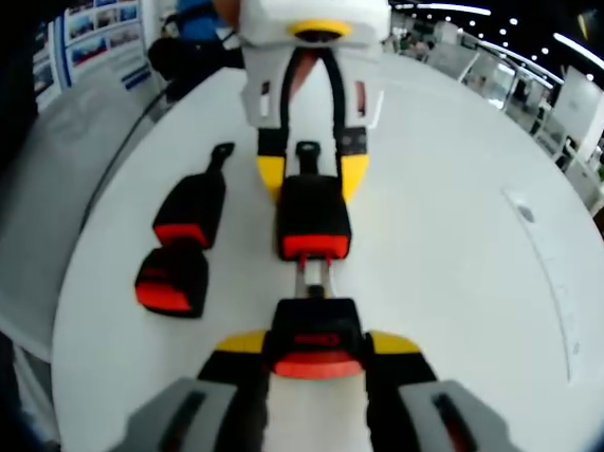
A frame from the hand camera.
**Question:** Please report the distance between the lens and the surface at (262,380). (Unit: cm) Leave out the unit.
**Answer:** 7.1

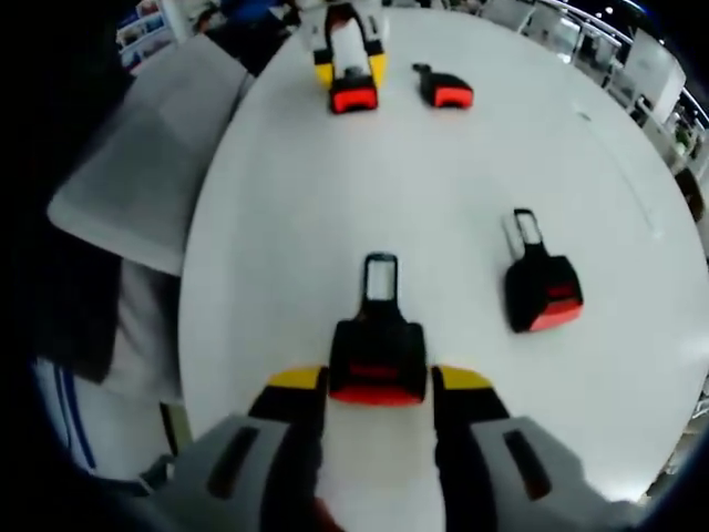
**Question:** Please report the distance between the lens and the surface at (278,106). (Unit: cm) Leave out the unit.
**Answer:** 25.2

